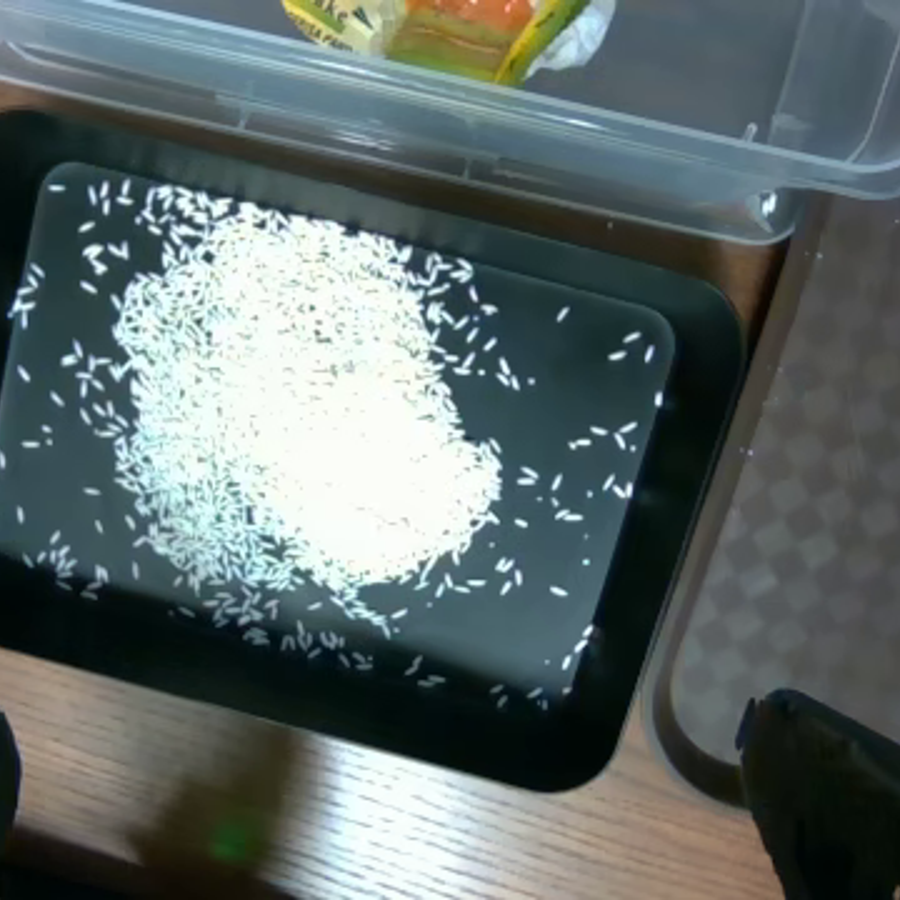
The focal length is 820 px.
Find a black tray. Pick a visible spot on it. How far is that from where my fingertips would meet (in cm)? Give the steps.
Where the fingertips would meet: pixel (362, 738), depth ≈ 9.5 cm
Black tray: pixel (541, 748), depth ≈ 31.1 cm
Forward = object depth - fingertip depth = 31.1 - 9.5 = 21.6 cm
Right of the fingertips ≈ 6.6 cm
Down from the fingertips ≈ 8.1 cm
Straight-line distance = √(forward² + right² + down²) = √(21.6² + 6.6² + 8.1²) = 24.0 cm
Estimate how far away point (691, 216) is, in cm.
29.1
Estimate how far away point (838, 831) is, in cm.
7.8
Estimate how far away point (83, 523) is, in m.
0.324
